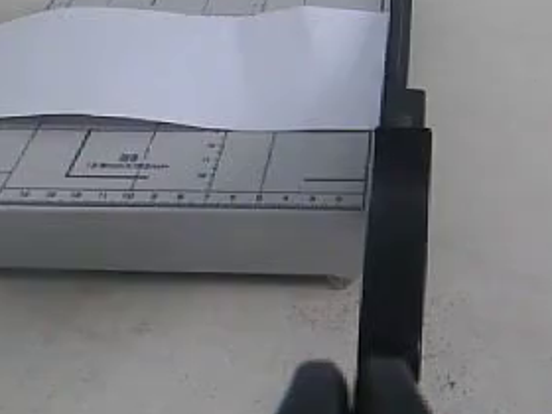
The picture puts the surface at (304, 316) at a depth of three hundred seventy-one millimetres.
As the crow flies, the surface at (515, 363) to the surface at (304, 316) is eighty-one millimetres.
Along the camera's viewing axis, the surface at (515, 363) is three hundred forty-three millimetres out.
From where the picture was taken, the surface at (385, 93) is about four hundred three millimetres away.
